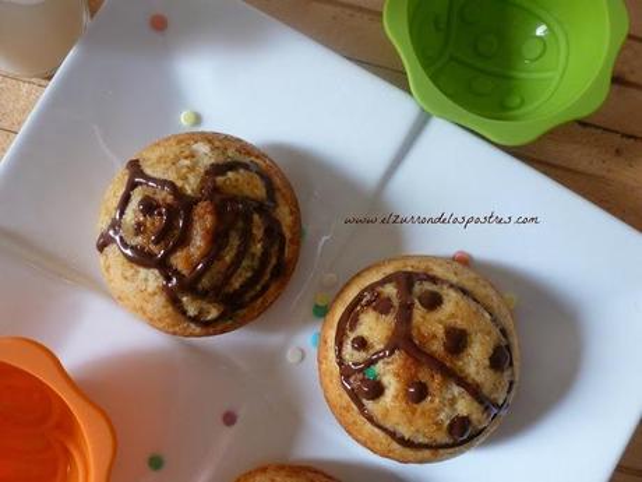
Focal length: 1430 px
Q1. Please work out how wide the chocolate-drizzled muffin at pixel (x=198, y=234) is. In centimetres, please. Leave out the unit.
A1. 6.8

